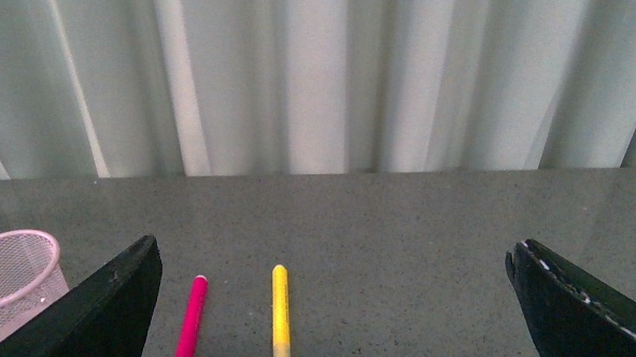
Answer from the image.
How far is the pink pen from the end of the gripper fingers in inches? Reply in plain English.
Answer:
Approximately 13.0 in.
